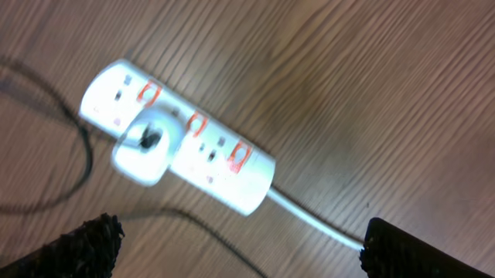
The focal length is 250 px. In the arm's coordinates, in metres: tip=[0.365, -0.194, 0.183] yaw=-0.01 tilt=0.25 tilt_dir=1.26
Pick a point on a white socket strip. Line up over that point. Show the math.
White socket strip: at (217, 161)
Going straight down, the gripper lands at: (234, 139)
Offset right in the image ≈ -0.017 m
Offset up in the image ≈ -0.020 m
Image right, in the arm's axes = (cos(yaw), sin(yaw)) = (cos(-0.01), sin(-0.01)) = (1.000, -0.010)
Image up, in the arm's axes = (-sin(yaw), cos(yaw)) = (0.010, 1.000)
Move = offset right × image right + offset up × image up = -0.017 × (1.000, -0.010) + (-0.020) × (0.010, 1.000) = (-0.017, -0.020) m
Target = tip + move = (0.365, -0.194) + (-0.017, -0.020) = (0.348, -0.214) m
Distance to move = √((-0.017)² + (-0.020)²) = 0.026 m
Lined up to begin with (within 0.02 m)? 0.026 ≥ 0.02, so no
